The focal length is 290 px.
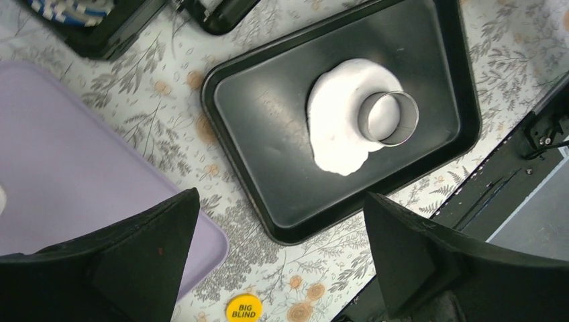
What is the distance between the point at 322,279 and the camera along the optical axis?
1.409 feet

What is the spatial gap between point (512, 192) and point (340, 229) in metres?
0.317

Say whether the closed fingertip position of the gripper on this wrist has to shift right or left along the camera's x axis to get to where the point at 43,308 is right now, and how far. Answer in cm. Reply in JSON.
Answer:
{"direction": "left", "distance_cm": 4.7}

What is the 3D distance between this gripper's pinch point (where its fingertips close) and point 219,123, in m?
0.206

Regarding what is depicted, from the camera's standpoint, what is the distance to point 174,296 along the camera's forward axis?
119mm

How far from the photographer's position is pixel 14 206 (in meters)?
0.305

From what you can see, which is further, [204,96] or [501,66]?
[501,66]

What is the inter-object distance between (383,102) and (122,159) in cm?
32.5

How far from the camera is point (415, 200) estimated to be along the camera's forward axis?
43.9 centimetres

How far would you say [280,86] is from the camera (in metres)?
0.348

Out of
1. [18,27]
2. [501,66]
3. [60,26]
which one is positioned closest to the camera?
[60,26]

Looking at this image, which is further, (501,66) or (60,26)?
(501,66)

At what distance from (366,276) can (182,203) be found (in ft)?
1.308

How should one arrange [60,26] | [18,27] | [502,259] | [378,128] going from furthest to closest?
[378,128] → [18,27] → [60,26] → [502,259]

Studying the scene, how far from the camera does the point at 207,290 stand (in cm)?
38.7

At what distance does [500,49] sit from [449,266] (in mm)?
480

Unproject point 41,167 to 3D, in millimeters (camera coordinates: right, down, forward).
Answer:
(-259, 3, 303)

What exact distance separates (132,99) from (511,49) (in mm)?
522

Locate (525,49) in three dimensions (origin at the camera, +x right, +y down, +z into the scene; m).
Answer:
(0.358, -0.172, 0.427)

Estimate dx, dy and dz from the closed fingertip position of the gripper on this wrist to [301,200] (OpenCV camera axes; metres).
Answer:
(0.023, 0.031, 0.242)

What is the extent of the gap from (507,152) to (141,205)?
54.9 centimetres

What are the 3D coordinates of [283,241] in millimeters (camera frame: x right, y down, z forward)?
(-3, 100, 376)

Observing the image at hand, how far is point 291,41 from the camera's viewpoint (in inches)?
12.77

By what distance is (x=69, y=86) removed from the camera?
295 millimetres

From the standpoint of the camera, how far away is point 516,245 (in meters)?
0.516

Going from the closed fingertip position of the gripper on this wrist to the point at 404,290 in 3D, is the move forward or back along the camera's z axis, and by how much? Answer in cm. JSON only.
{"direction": "back", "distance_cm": 5.0}

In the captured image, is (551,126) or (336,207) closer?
(336,207)
